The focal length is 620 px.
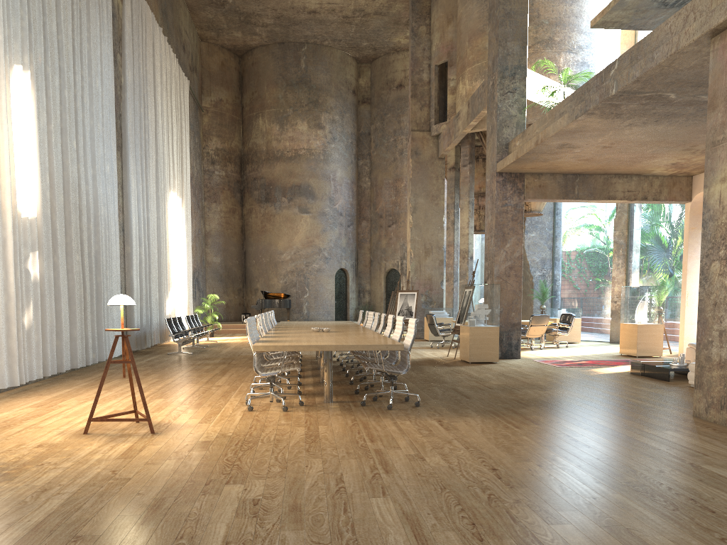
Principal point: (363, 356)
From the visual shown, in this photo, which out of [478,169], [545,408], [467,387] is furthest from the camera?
[478,169]

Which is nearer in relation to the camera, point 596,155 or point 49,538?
point 49,538

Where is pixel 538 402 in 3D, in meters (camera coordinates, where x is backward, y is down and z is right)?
(-7.53, 0.55, 2.11)

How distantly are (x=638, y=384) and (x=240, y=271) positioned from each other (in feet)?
67.9

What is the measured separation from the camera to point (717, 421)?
6.24 metres

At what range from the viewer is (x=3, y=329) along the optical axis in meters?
8.04

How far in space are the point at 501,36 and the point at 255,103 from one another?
15.6 metres

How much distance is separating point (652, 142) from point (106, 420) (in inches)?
373

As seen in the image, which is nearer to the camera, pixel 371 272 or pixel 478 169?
pixel 478 169

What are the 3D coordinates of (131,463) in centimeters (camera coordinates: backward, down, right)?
(-473, 80, -176)

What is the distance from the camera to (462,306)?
4452cm

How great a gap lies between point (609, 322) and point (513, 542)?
109ft

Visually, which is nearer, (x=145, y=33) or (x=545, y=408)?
(x=545, y=408)

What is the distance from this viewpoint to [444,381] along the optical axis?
9514 millimetres

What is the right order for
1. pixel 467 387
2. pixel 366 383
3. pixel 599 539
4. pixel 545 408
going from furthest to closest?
pixel 467 387, pixel 366 383, pixel 545 408, pixel 599 539

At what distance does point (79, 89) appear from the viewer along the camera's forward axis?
1088 cm

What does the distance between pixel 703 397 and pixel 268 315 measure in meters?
7.24

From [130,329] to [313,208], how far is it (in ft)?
68.1

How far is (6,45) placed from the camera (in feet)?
26.7

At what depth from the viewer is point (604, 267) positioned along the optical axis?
36.7m

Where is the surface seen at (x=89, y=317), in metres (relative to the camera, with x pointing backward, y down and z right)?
(-11.26, -0.71, -4.95)

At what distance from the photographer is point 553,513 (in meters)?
3.61

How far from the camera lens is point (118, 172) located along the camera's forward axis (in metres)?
13.7
